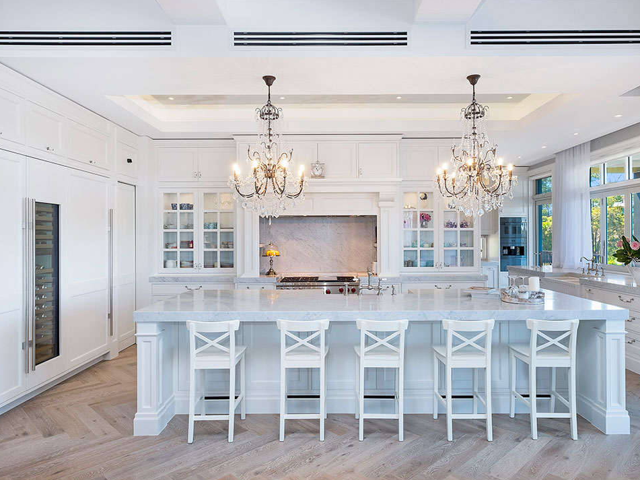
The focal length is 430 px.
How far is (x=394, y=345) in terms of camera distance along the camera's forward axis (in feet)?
11.1

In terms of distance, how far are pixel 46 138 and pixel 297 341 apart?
9.67ft

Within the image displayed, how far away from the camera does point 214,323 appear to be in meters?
2.96

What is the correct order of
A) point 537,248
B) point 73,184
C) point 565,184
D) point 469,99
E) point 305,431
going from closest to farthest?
point 305,431 → point 73,184 → point 469,99 → point 565,184 → point 537,248

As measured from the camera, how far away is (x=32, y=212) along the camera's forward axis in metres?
3.73

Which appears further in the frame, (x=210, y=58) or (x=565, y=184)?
(x=565, y=184)

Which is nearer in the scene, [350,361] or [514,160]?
[350,361]

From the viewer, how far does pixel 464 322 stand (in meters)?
2.95

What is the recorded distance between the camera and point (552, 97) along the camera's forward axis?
4841mm

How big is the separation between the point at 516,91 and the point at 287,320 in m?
3.06

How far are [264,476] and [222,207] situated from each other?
4.23 m

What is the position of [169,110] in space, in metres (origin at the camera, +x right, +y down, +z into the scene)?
(-2.01, -1.74, 5.78)

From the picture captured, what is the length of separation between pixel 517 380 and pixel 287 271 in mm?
3747

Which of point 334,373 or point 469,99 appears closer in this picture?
point 334,373

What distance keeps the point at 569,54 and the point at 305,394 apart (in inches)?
132

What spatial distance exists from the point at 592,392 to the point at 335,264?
3.85 m

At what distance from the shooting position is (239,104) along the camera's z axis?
5.59 metres

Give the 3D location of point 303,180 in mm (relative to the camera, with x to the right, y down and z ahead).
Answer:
(-150, -560, 4035)

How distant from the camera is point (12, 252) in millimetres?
3542

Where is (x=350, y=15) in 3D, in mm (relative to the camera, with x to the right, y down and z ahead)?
(231, -1697, 3209)

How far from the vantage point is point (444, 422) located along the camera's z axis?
3.28 meters

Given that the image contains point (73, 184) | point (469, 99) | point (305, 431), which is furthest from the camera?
point (469, 99)

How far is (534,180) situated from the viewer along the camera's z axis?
797cm
